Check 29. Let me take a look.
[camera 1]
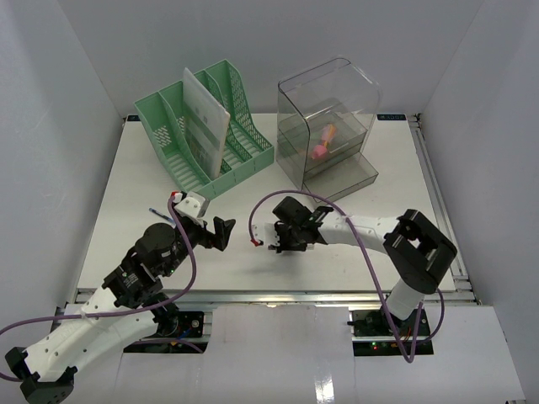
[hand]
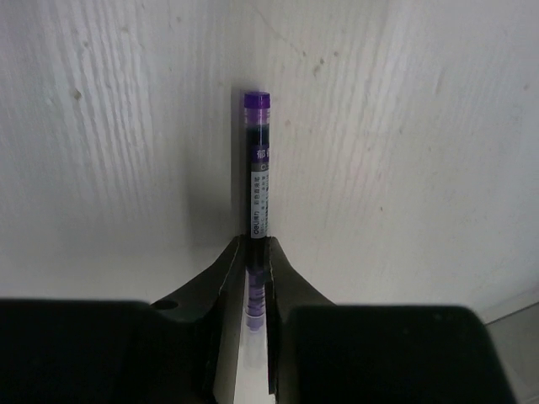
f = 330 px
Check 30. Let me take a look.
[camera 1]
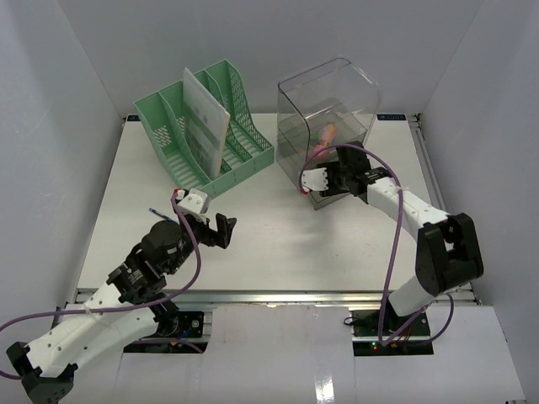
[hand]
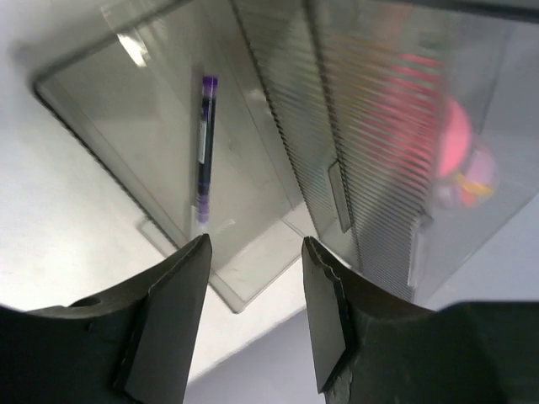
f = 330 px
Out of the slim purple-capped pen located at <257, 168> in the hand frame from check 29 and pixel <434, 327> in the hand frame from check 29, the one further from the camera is the slim purple-capped pen located at <257, 168> in the hand frame from check 29.
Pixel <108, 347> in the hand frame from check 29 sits three centimetres from the camera.
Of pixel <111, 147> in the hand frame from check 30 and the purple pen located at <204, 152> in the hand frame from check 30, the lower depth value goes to pixel <111, 147> in the hand frame from check 30.
